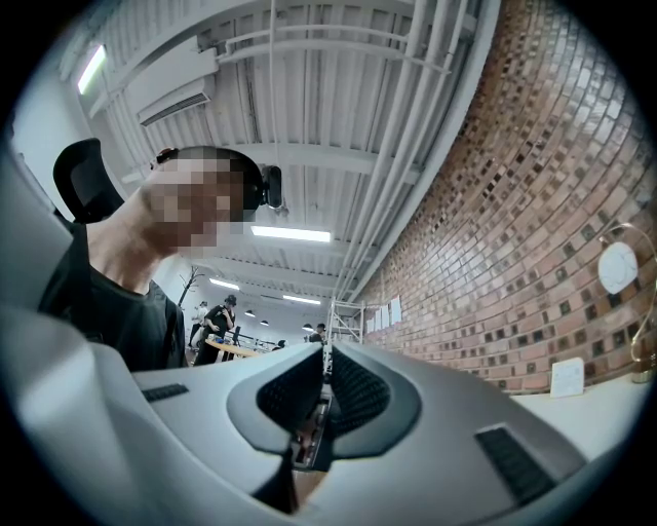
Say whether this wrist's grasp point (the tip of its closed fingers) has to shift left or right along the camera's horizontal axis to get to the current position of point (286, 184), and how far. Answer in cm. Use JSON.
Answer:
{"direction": "left", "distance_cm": 52.2}

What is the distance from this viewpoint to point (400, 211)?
1.789 meters

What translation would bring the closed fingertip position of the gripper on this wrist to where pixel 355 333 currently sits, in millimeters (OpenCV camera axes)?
(521, 1210, 2491)

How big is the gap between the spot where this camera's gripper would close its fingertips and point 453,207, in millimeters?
1268

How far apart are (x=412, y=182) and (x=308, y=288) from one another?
128.30 inches

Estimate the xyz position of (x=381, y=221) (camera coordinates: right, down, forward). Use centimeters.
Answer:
(66.0, -50.2, 178.4)

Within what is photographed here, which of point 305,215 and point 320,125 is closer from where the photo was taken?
point 320,125

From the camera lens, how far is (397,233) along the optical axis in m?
1.775

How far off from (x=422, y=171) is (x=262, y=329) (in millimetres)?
4481

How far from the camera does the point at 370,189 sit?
1.492 m

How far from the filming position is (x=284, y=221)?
8.123 feet

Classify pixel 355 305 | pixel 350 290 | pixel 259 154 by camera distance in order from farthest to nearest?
1. pixel 350 290
2. pixel 355 305
3. pixel 259 154

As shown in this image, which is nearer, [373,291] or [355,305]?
[373,291]

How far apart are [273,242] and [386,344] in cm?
240.5

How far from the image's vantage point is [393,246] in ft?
6.133

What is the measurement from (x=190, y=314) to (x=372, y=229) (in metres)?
4.674

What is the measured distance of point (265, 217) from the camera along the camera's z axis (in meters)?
2.426

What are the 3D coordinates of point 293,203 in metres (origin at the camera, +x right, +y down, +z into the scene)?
(-0.497, -0.865, 2.164)

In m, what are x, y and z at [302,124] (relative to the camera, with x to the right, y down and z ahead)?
(-0.254, -1.428, 1.277)

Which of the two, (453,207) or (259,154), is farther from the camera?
(259,154)

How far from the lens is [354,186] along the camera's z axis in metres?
1.824

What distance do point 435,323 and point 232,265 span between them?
13.796 ft

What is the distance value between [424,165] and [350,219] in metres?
1.244

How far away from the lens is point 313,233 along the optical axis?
1.935 meters

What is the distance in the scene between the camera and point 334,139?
138.9cm

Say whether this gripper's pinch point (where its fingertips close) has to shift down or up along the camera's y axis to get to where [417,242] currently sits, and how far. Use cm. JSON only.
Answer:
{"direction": "up", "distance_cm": 24.0}

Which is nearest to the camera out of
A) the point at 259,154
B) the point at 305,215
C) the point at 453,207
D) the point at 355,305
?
the point at 453,207
